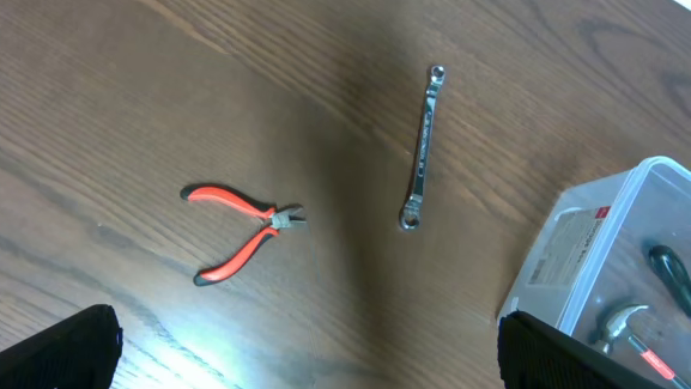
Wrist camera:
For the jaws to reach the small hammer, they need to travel 29.1 cm to the right, 20.9 cm down and 20.2 cm forward.
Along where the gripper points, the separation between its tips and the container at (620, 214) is 18.1 cm.
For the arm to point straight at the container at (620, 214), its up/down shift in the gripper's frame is 7.0 cm down.
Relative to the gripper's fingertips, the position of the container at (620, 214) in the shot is higher.
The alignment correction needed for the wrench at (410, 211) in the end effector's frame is 9.4 cm to the right and 10.5 cm down.
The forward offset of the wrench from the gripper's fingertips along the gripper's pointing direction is 25.1 cm.
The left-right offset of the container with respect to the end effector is 23.3 cm to the right.
